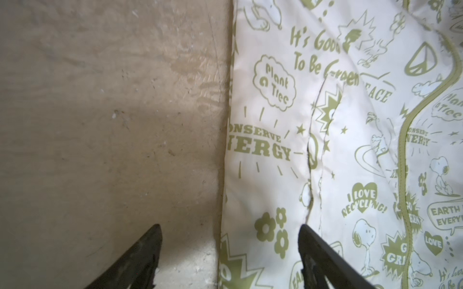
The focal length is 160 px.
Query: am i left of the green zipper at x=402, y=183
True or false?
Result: True
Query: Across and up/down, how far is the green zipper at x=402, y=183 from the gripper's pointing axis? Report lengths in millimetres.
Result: Right by 204 millimetres; down by 39 millimetres
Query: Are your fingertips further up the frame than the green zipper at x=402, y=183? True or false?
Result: False
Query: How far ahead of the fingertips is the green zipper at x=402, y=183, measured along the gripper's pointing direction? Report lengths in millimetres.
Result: 88 millimetres
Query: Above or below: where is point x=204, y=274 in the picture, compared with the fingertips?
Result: Below
